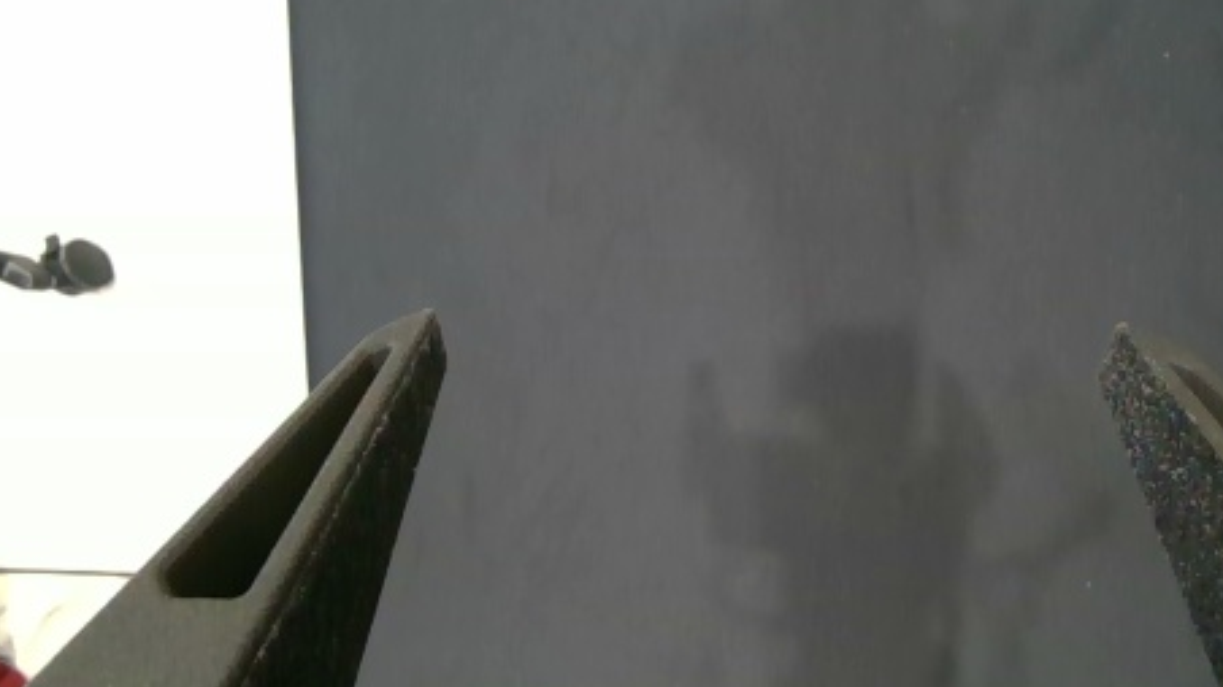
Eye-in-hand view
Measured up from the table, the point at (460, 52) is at 0 mm.
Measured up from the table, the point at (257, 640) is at 316 mm.
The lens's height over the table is 379 mm.
